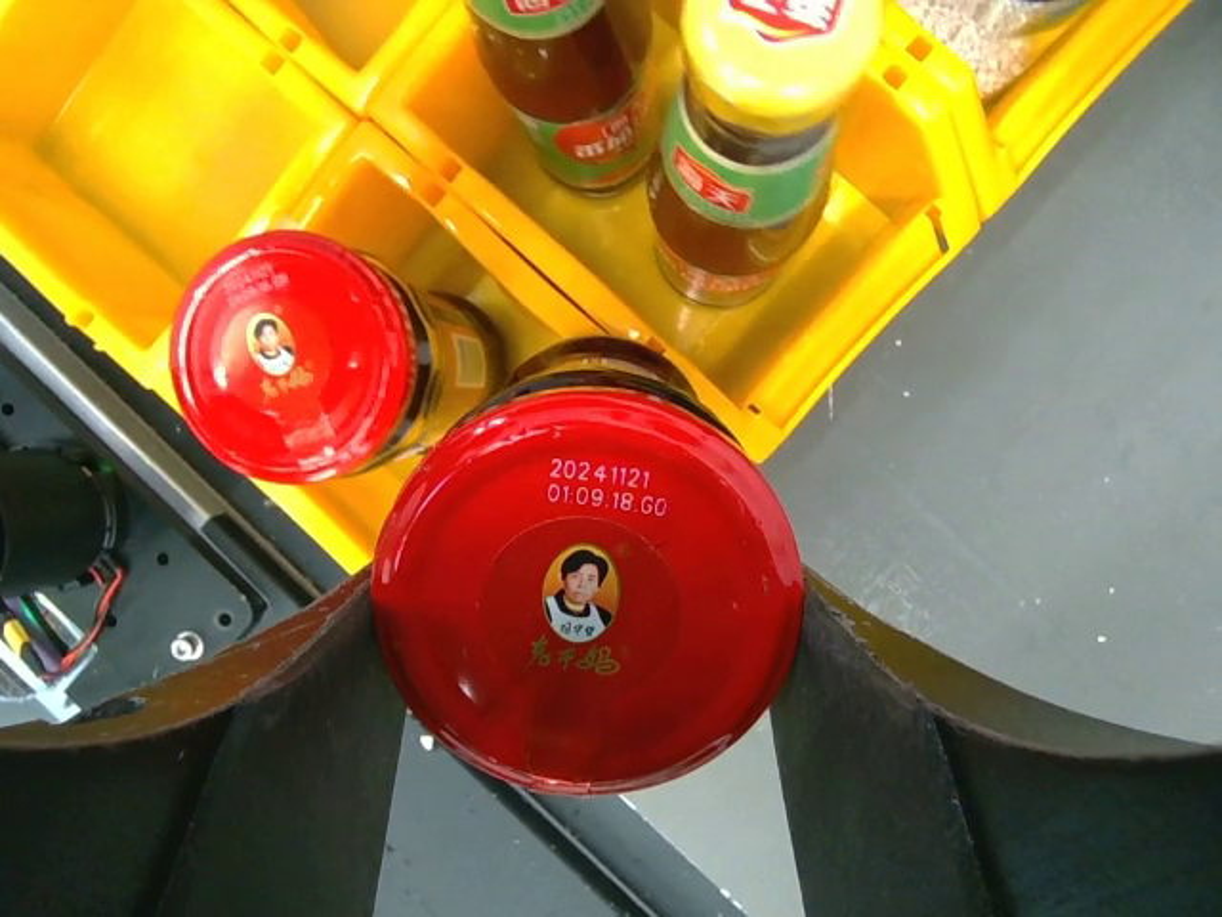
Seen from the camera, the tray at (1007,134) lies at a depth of 254 millimetres.
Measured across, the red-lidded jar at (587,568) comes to 65 millimetres.
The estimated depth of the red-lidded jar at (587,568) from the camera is 111 millimetres.
